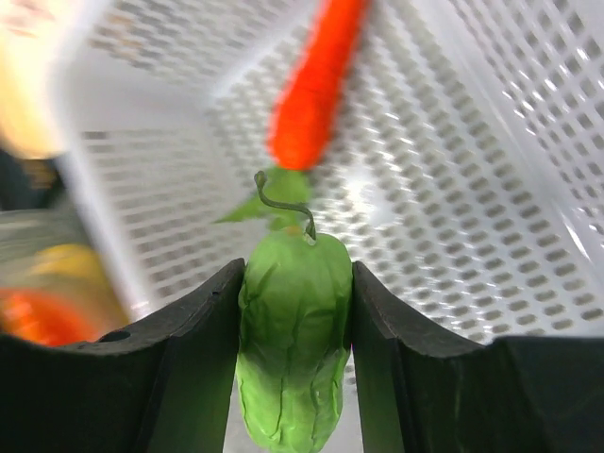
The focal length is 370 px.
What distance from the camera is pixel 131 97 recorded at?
10.28 inches

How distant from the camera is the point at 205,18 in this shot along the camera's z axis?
24.0 cm

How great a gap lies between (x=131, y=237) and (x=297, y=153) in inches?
4.58

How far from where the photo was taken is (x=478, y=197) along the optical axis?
0.23 meters

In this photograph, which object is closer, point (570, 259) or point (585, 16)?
point (585, 16)

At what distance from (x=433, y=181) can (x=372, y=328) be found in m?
0.17

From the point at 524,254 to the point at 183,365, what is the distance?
0.685ft

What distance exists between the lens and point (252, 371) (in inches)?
5.16

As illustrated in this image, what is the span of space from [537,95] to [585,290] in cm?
11.4

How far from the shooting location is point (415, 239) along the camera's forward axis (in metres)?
0.24

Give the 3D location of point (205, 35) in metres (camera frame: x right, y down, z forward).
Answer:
(-0.071, -0.129, 0.252)

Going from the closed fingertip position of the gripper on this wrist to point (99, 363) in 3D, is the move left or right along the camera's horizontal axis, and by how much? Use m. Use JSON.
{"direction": "left", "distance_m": 0.022}

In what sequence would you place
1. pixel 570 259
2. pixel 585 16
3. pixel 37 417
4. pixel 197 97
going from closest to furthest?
pixel 37 417 → pixel 585 16 → pixel 570 259 → pixel 197 97

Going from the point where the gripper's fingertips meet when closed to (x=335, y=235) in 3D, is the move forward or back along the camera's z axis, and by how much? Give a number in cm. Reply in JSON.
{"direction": "forward", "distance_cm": 11.9}

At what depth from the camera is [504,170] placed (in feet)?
0.71

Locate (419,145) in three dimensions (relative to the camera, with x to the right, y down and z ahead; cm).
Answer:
(7.0, -5.0, 23.6)

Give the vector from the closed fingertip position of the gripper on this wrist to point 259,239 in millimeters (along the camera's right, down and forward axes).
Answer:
(-34, -7, 145)

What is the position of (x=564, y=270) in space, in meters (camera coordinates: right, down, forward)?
(0.146, 0.026, 0.210)

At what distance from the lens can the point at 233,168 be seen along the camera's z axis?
0.982ft

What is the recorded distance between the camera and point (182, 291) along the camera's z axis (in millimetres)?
238

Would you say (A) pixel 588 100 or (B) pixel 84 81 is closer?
(A) pixel 588 100

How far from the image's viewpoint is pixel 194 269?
0.821ft

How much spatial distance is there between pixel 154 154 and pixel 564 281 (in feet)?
0.91

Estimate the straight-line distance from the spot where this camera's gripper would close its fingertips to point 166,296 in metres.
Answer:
0.12

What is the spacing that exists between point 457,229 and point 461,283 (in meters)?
0.04

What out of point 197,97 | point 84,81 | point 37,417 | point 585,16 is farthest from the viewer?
point 197,97
